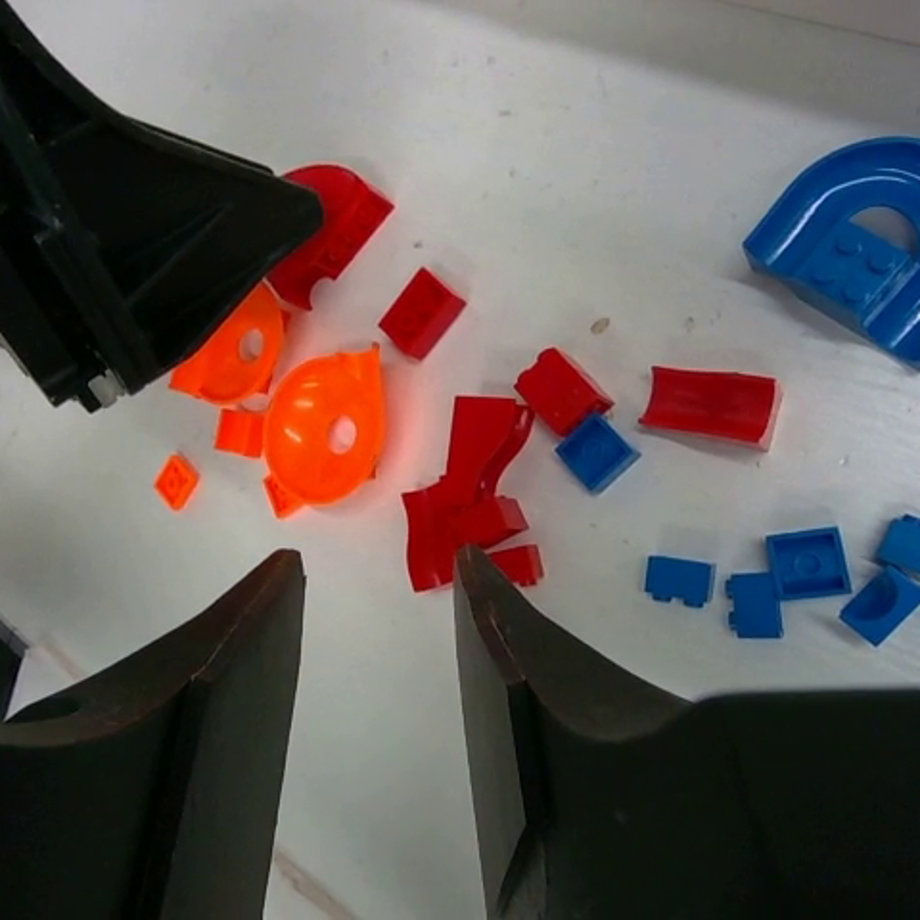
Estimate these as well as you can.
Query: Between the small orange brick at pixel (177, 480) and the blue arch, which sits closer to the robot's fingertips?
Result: the blue arch
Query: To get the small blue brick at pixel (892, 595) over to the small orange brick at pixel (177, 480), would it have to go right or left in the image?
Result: left
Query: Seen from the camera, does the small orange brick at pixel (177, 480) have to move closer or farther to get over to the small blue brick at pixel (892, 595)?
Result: closer
